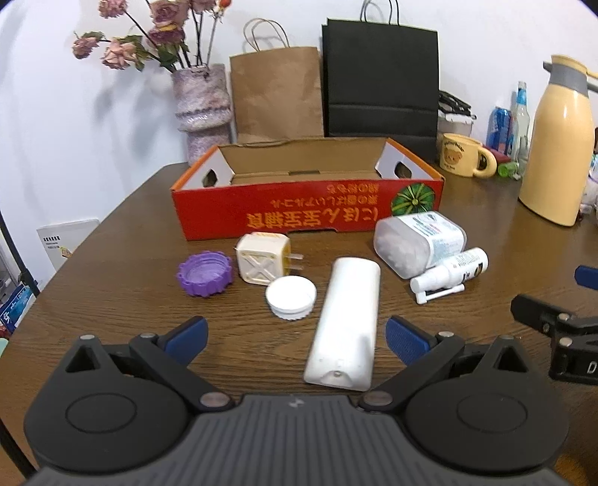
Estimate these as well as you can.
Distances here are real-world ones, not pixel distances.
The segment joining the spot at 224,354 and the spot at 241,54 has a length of 24.7 in.
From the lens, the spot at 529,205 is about 15.1 in away.
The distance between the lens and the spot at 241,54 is 20.6 in.
